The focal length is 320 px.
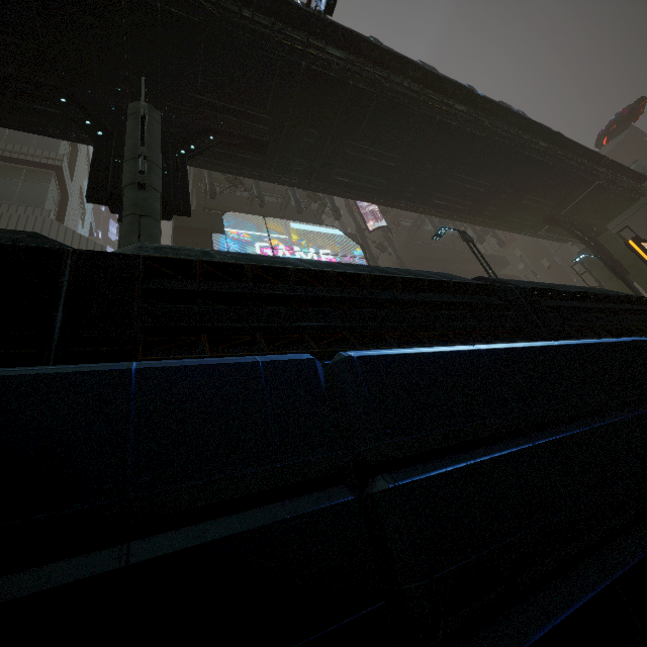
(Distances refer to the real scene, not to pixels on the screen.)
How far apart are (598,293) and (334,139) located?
1044cm

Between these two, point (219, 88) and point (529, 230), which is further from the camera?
point (529, 230)

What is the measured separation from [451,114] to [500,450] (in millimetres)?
15075

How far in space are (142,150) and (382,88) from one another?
9040mm

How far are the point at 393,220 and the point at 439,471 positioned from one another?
30.6 m

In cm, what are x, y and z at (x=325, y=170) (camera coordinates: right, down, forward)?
(7, -658, 1389)

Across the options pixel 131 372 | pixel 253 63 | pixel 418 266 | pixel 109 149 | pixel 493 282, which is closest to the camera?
pixel 131 372

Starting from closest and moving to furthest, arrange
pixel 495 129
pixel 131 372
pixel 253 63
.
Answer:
pixel 131 372 → pixel 253 63 → pixel 495 129

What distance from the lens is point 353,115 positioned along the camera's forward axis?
12273 millimetres

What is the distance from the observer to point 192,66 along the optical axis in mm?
9781

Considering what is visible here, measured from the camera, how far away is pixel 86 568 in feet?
4.47

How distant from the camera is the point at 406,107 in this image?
12.5m

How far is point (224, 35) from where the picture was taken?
938 centimetres

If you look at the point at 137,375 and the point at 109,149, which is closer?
the point at 137,375

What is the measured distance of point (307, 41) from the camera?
1033 centimetres

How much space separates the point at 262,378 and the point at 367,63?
13.4m

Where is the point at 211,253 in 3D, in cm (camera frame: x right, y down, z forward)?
(-133, -84, 385)

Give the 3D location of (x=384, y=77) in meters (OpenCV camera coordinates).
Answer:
(2.22, -8.95, 11.77)

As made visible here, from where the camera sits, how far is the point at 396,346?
3.58 metres

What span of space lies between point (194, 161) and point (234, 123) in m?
2.11

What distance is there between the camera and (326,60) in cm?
1070

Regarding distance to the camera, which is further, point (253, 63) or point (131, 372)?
point (253, 63)

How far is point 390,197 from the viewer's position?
16141 millimetres
